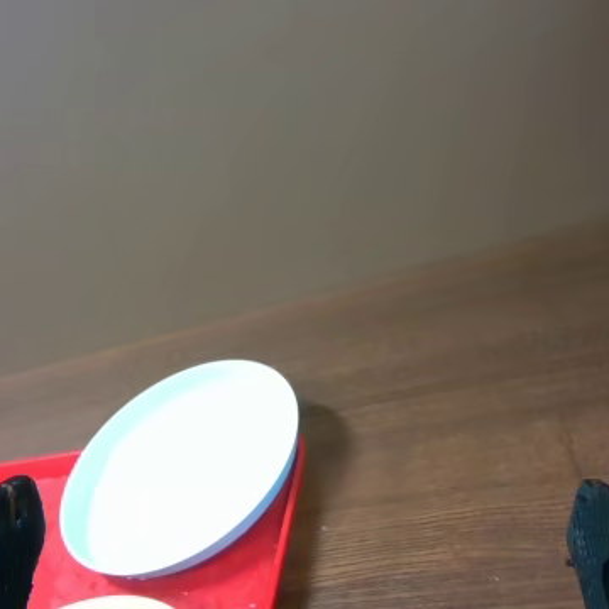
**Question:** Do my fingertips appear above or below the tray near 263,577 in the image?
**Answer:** above

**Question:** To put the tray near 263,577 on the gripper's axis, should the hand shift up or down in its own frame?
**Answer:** down

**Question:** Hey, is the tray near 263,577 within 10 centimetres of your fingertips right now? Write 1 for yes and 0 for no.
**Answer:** 0

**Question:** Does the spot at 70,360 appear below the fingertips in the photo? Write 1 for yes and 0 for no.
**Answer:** 0

